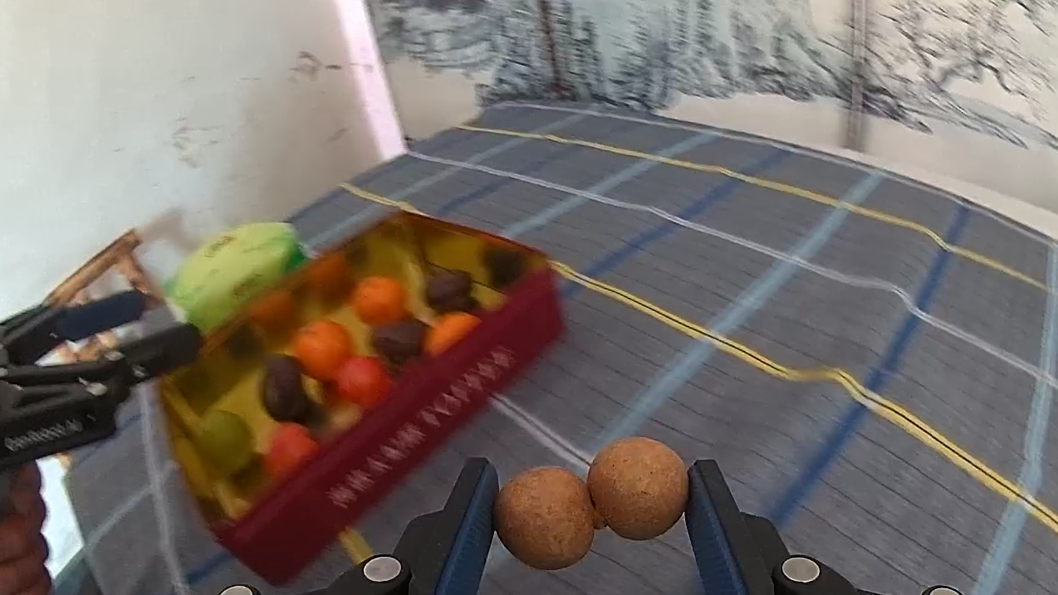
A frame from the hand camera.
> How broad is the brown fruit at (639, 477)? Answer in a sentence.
I'd put it at 2.2 cm.
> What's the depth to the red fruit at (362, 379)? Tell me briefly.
27.1 cm or so.
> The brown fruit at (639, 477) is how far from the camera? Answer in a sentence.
The camera is 11.0 cm from the brown fruit at (639, 477).
